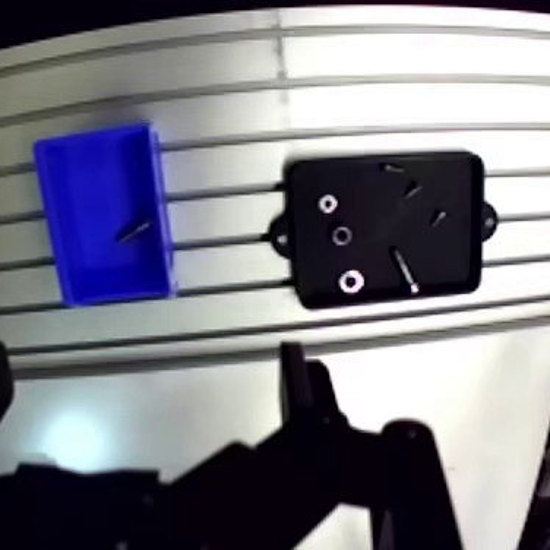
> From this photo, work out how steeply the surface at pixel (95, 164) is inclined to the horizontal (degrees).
2
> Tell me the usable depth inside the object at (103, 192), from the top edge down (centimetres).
7.1
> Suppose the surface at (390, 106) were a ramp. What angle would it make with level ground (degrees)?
0
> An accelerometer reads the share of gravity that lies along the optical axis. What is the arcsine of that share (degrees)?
71
